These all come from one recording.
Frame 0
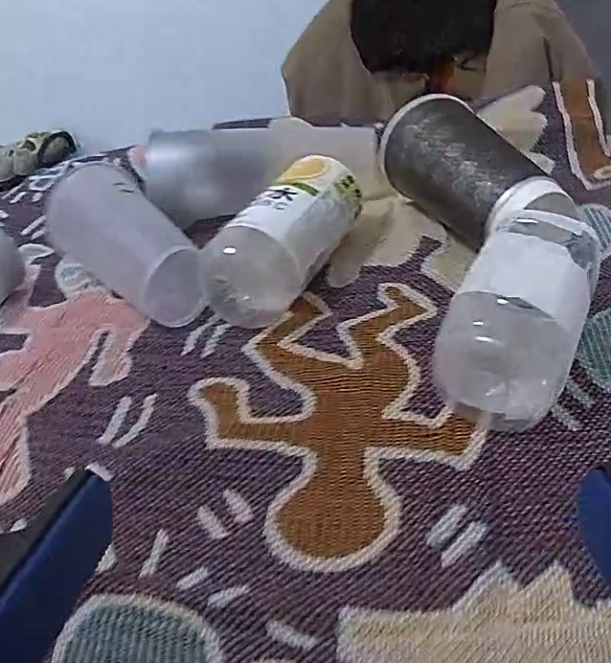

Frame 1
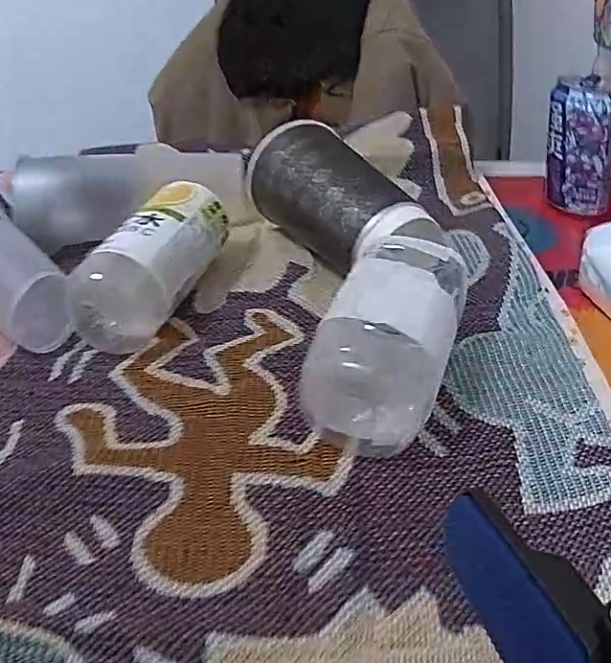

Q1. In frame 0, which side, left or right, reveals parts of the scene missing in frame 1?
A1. left

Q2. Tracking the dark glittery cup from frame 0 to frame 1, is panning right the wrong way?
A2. yes

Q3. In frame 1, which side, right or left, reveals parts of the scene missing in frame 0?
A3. right

